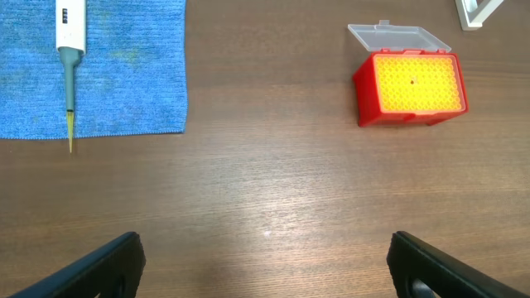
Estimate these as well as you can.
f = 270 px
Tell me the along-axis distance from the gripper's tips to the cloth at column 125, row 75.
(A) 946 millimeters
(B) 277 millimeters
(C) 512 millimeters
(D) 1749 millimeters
B

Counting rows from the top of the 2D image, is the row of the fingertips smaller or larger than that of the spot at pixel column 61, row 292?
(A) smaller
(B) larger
A

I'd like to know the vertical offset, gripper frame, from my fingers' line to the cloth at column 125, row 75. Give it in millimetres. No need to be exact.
up 4 millimeters

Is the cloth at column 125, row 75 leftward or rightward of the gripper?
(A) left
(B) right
A

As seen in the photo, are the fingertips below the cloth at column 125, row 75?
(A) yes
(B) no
A

